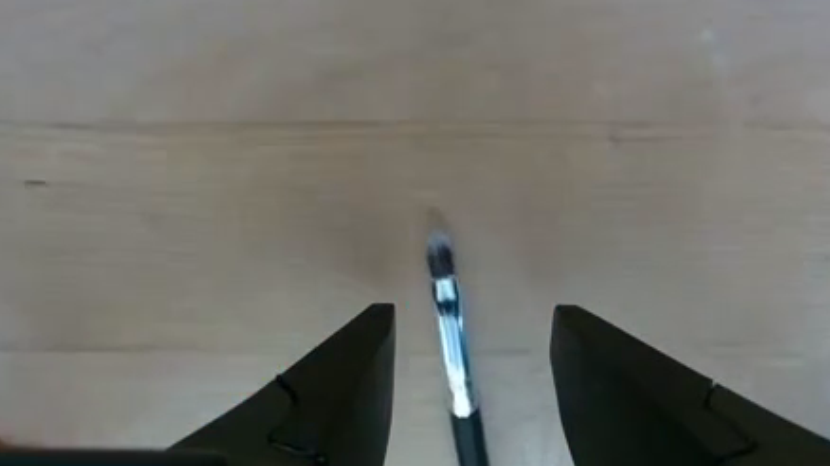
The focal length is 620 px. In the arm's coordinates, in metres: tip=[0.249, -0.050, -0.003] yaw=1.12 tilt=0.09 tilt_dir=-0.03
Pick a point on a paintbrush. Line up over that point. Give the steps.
Paintbrush: pixel (457, 377)
Going straight down, the gripper lands at: (467, 307)
Gap right in the image ≈ -0.002 m
Gap up in the image ≈ -0.017 m
Image right, in the arm's axes = (cos(yaw), sin(yaw)) = (cos(1.12), sin(1.12)) = (0.436, 0.900)
Image up, in the arm's axes = (-sin(yaw), cos(yaw)) = (-0.900, 0.436)
Move = gap right × image right + gap up × image up = -0.002 × (0.436, 0.900) + (-0.017) × (-0.900, 0.436) = (0.014, -0.009) m
Target = tip + move = (0.249, -0.050) + (0.014, -0.009) = (0.263, -0.059) m
Length of the move = √(0.014² + (-0.009)²) = 0.017 m
Lined up already (within 0.02 m)? 0.017 < 0.02, so yes
